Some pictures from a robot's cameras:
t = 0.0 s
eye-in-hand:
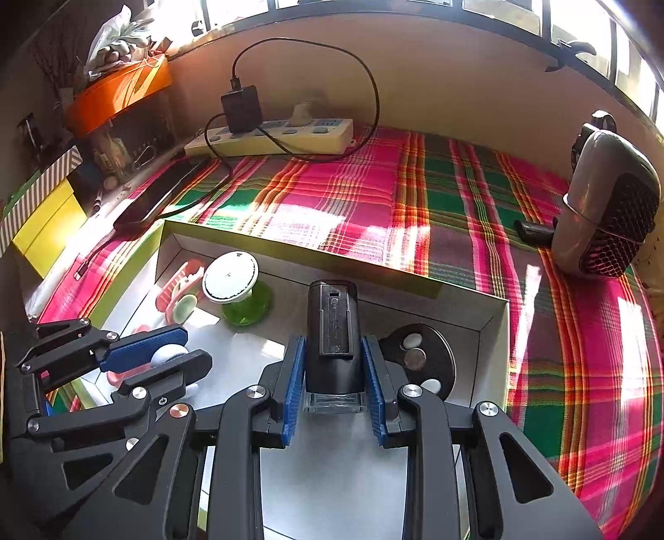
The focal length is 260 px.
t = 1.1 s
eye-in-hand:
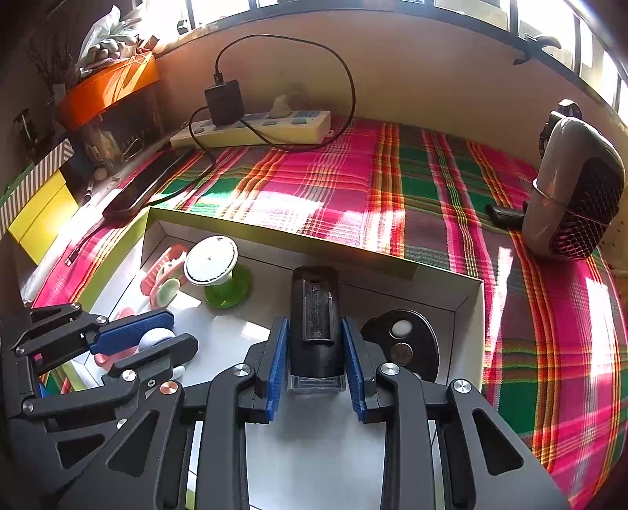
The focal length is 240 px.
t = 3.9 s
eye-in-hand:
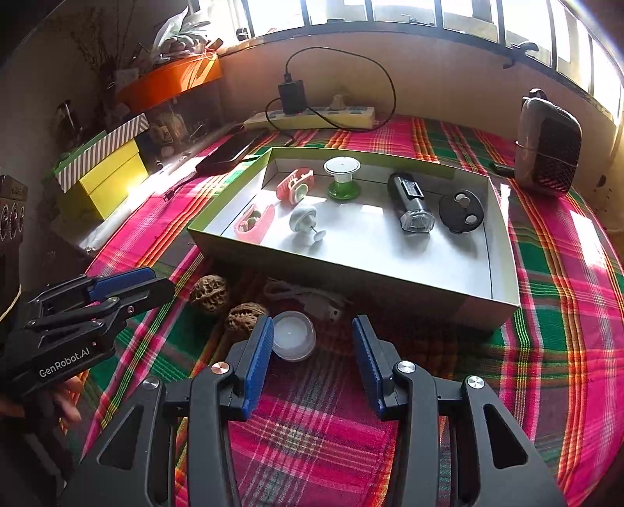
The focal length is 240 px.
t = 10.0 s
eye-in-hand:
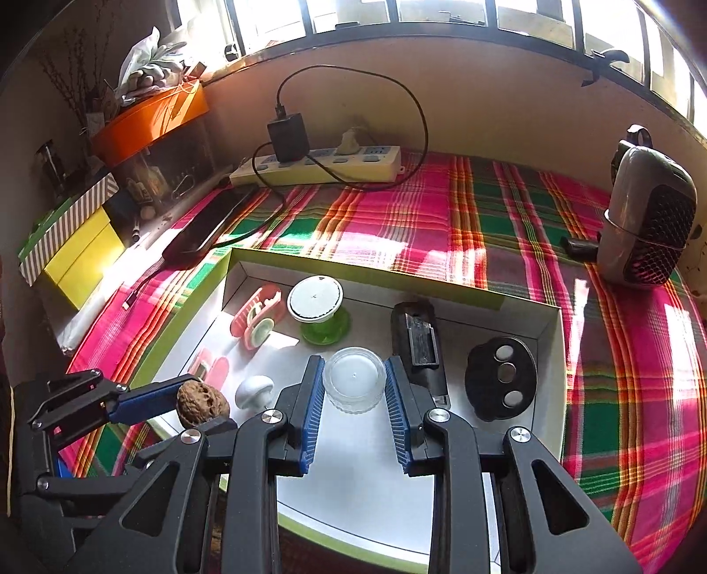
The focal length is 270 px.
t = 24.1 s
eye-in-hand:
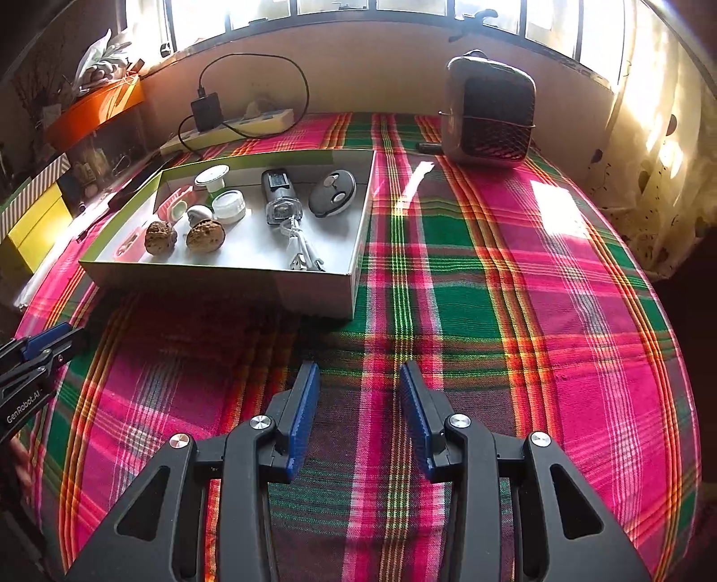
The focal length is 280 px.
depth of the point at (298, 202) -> 7.5 in
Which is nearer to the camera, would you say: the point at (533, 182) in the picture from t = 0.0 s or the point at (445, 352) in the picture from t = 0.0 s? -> the point at (445, 352) in the picture from t = 0.0 s
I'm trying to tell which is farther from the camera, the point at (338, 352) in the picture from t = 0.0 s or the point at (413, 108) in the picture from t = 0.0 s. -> the point at (413, 108) in the picture from t = 0.0 s
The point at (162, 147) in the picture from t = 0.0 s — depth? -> 15.3 in
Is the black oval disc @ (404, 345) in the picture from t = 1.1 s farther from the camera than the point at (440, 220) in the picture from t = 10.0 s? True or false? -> false
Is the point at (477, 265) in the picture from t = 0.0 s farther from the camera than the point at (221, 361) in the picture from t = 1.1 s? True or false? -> true
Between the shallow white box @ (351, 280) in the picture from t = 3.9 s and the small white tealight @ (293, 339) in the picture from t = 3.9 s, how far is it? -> 1.8 in
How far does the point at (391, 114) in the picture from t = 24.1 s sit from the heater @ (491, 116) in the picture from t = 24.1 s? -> 10.6 in
